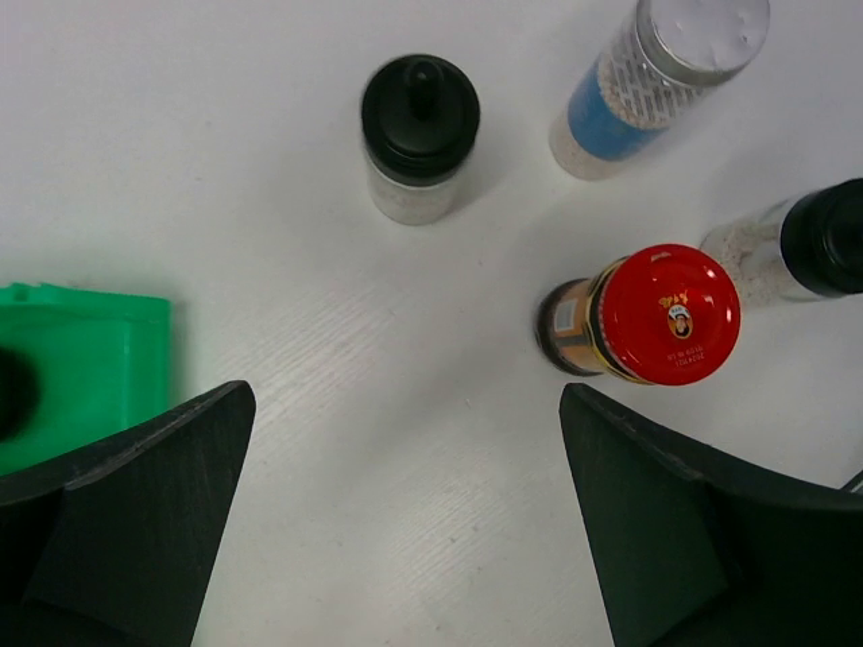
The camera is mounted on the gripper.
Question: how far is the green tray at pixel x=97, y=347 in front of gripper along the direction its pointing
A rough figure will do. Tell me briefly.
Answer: 0.13 meters ahead.

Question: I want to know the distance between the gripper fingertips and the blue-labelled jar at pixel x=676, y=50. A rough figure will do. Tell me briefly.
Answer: 0.20 meters from the fingertips.

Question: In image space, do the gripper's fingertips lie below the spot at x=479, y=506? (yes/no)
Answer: No.

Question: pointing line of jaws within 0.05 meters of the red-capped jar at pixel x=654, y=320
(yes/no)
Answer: No.

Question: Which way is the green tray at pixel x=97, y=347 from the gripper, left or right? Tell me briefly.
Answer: Left!

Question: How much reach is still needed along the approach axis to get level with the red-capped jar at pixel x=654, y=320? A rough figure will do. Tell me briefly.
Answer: Roughly 0.07 meters.

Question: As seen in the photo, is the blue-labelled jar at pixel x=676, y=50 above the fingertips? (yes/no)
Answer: Yes.

